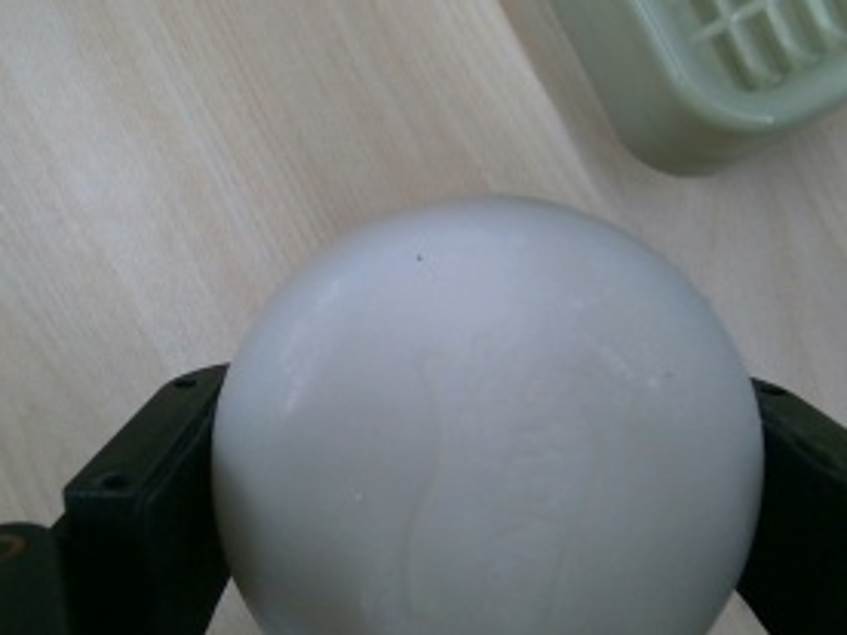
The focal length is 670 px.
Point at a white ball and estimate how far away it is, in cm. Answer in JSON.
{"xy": [489, 446], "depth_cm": 6.8}
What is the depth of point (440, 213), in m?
0.074
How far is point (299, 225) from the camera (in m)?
0.166
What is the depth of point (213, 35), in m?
0.164
